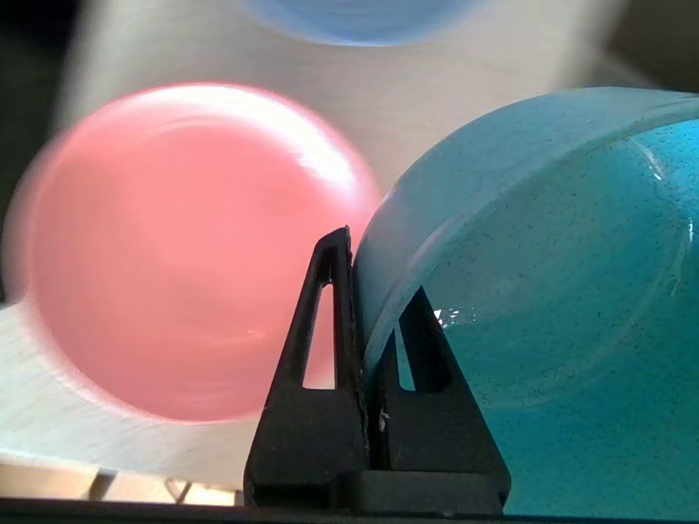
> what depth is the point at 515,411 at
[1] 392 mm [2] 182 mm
2
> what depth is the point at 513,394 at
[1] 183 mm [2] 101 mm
1
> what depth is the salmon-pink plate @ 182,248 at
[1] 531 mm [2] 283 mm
2
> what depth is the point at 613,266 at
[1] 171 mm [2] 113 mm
1
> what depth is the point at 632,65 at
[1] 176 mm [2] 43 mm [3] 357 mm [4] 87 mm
3
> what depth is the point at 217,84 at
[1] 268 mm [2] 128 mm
1
